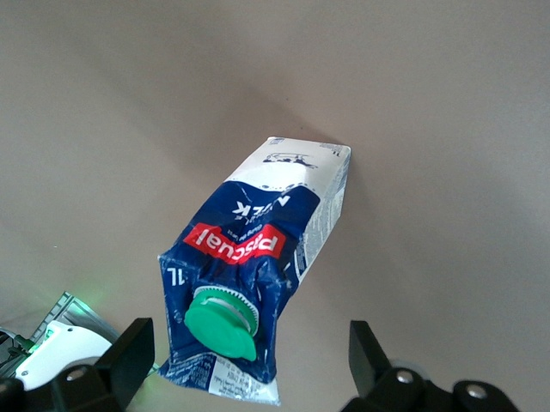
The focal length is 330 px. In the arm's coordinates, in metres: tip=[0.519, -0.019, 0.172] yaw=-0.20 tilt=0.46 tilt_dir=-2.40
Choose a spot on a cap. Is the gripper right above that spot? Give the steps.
Cap: at (222, 321)
Spot straight below the gripper: (255, 328)
Gap right in the image: about -0.004 m
Gap up in the image: about 0.029 m
Image right, in the arm's axes = (cos(yaw), sin(yaw)) = (cos(-0.20), sin(-0.20)) = (0.980, -0.199)
Image up, in the arm's axes = (-sin(yaw), cos(yaw)) = (0.199, 0.980)
Move = gap right * image right + gap up * image up = -0.004 * (0.980, -0.199) + 0.029 * (0.199, 0.980) = (0.002, 0.029) m
Goal = tip + move = (0.519, -0.019) + (0.002, 0.029) = (0.521, 0.010) m
Distance to move = sqrt(0.002^2 + 0.029^2) = 0.029 m
Lined up (within 0.02 m)? 0.029 >= 0.02, so no
